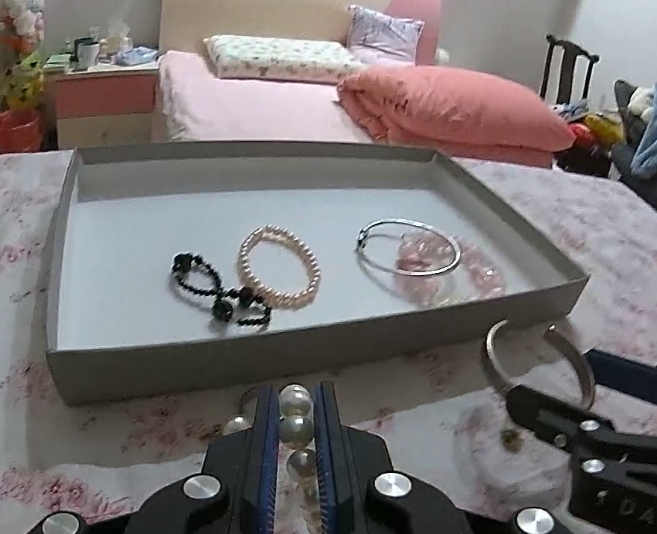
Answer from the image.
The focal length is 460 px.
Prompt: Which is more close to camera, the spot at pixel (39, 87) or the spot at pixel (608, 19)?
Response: spot at pixel (39, 87)

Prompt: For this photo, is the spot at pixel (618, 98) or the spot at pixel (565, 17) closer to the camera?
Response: spot at pixel (618, 98)

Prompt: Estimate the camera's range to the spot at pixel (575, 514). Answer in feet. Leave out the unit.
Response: 0.4

